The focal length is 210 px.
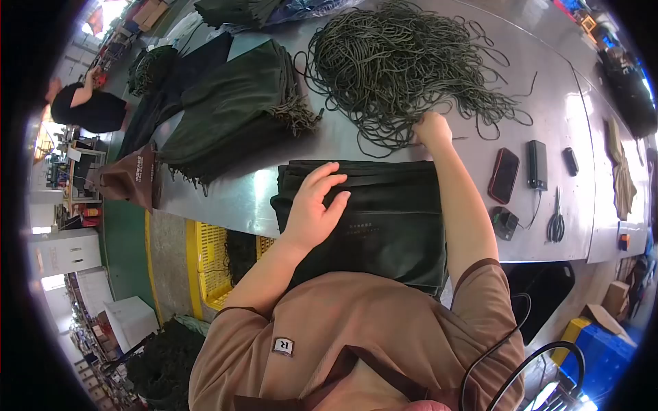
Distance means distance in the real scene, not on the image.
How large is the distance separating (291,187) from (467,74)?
1.928ft

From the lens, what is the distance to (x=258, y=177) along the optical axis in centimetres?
54.4

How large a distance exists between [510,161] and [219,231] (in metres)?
1.389

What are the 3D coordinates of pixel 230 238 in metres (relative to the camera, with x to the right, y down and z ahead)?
(-0.712, 0.208, 1.122)

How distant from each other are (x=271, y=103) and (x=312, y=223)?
247 millimetres

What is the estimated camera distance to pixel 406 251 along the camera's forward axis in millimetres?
455

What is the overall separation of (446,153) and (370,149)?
0.203m

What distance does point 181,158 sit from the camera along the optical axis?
38.3cm

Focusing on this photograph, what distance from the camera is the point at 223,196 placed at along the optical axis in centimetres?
54.0

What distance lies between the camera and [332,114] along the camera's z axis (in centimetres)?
51.0

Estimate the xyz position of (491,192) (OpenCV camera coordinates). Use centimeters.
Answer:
(38.4, -3.2, 46.9)

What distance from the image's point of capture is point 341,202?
0.338 meters

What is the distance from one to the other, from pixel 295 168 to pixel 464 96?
49.6cm

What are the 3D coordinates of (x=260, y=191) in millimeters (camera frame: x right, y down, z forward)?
(-238, -35, 539)

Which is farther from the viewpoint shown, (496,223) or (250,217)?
(250,217)

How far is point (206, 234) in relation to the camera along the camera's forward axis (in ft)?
3.098

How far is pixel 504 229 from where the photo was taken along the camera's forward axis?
1.450ft

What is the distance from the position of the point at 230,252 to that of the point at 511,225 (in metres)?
1.385

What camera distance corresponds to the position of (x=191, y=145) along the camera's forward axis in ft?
1.238
